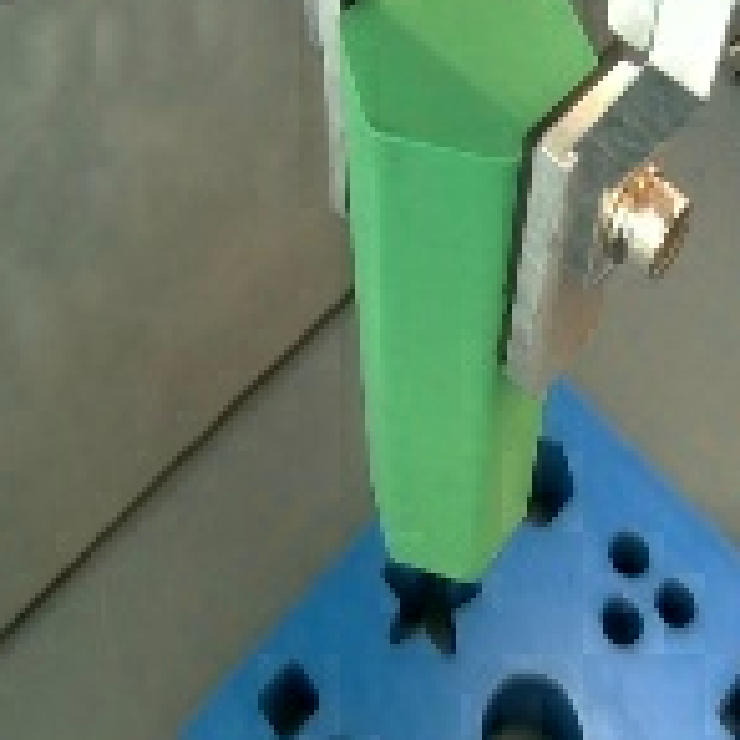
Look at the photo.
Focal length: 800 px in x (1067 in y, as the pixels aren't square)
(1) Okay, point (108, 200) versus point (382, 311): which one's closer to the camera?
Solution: Point (382, 311).
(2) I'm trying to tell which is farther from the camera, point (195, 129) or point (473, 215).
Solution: Point (195, 129).
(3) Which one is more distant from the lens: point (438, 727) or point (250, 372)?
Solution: Point (250, 372).
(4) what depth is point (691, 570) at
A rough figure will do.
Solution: 36 cm.
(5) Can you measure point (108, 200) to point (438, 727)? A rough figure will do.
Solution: 27 cm.
